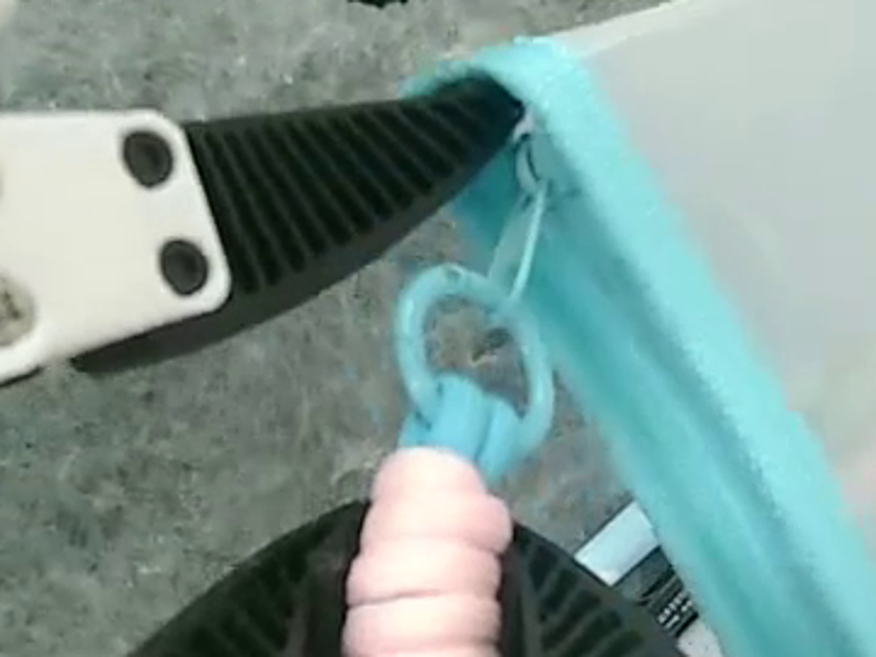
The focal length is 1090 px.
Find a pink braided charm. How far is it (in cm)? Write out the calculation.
Position in the image: (422, 621)
Opposite edges: (344, 640), (497, 641)
Apparent size = √((497 − 344)² + (641 − 640)²) = 153 px
Physical size ≈ 1.6 cm
Distance from the camera = focal length × physical size / apparent size = 1090 × 1.6 / 153 = 11.4 cm
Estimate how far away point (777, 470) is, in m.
0.13
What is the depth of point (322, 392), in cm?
24.7
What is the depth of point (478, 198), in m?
0.15
